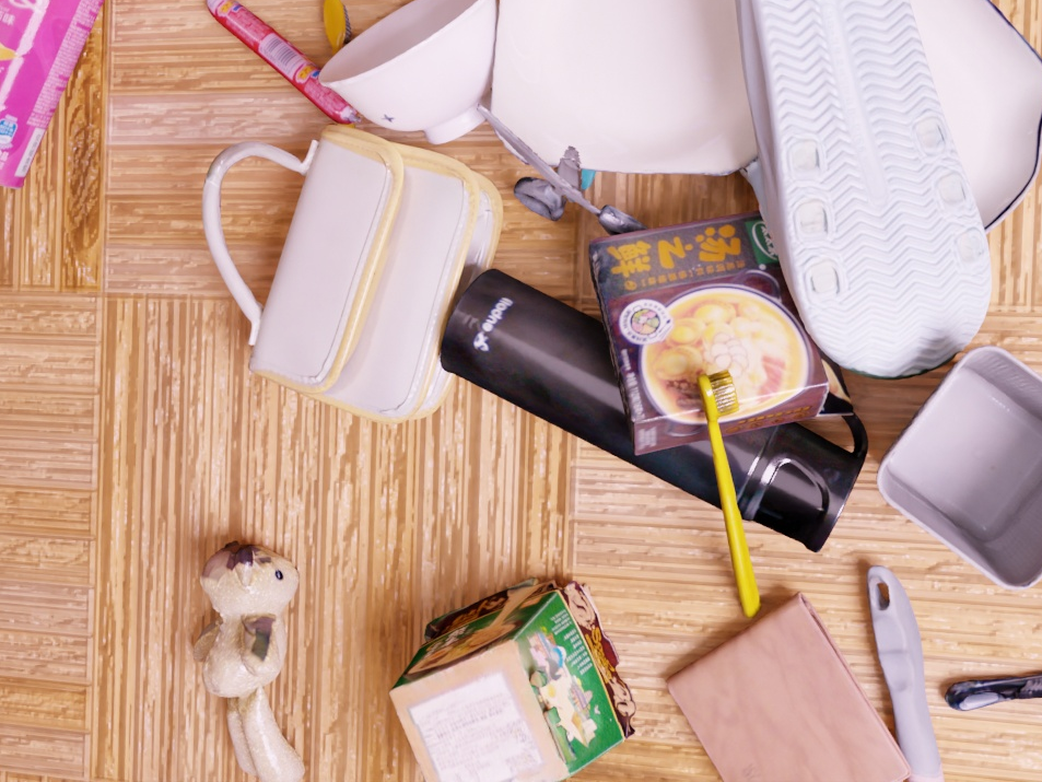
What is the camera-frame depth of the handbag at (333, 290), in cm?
60.5
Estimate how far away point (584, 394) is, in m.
0.548
